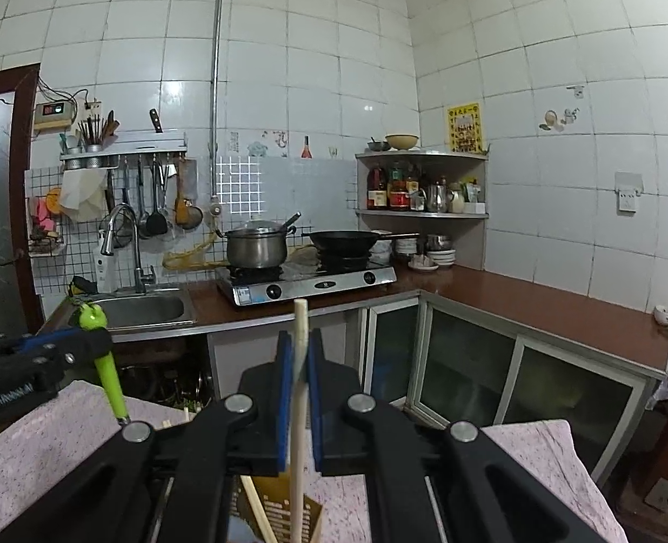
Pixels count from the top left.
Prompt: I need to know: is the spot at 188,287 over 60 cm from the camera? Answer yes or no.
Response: Yes.

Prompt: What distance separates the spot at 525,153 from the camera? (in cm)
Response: Roughly 143.0 cm.

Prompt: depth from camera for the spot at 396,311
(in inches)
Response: Roughly 55.7 in.

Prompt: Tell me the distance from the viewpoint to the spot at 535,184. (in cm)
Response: Roughly 141.0 cm.

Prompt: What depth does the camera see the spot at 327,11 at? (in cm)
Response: Roughly 155.8 cm.

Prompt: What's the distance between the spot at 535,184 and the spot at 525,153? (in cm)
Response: Roughly 16.7 cm.

